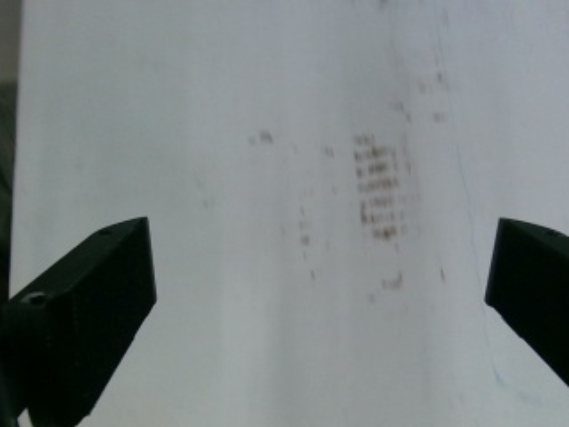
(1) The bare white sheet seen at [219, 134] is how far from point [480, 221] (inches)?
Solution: Approximately 7.5 inches.
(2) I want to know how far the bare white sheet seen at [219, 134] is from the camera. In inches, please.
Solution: I'd estimate 10.3 inches.
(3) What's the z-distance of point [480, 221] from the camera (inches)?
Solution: It's roughly 10.5 inches from the lens.
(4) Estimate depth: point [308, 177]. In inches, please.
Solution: Depth: 10.3 inches.
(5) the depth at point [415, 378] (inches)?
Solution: Maybe 9.7 inches.
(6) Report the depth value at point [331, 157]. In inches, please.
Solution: Approximately 10.4 inches.
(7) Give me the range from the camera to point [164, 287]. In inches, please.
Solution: 9.5 inches, roughly.
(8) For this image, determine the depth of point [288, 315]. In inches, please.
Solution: Its depth is about 9.7 inches.
